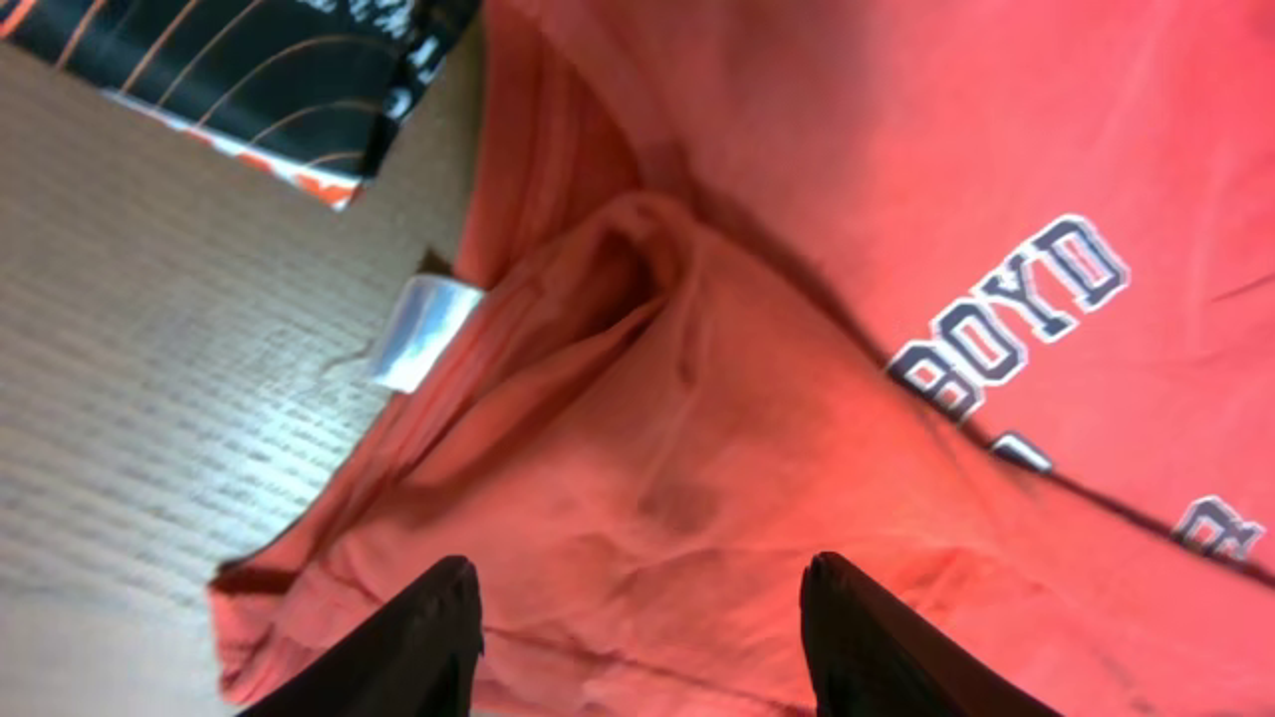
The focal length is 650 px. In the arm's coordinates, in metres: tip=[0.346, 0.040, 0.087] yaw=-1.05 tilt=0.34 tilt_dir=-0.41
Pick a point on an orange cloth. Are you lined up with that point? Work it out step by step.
Orange cloth: pixel (771, 168)
Spot straight below the gripper: (559, 422)
Gap right in the image ≈ 0.065 m
Gap up in the image ≈ 0.064 m
Image right, in the arm's axes = (cos(yaw), sin(yaw)) = (cos(-1.05), sin(-1.05)) = (0.498, -0.867)
Image up, in the arm's axes = (-sin(yaw), cos(yaw)) = (0.867, 0.498)
Move = gap right · image right + gap up · image up = 0.065 · (0.498, -0.867) + 0.064 · (0.867, 0.498) = (0.088, -0.024) m
Target = tip + move = (0.346, 0.040) + (0.088, -0.024) = (0.434, 0.016) m
Distance to move = √(0.088² + (-0.024)²) = 0.091 m
Lined up (within 0.02 m)? 0.091 ≥ 0.02, so no
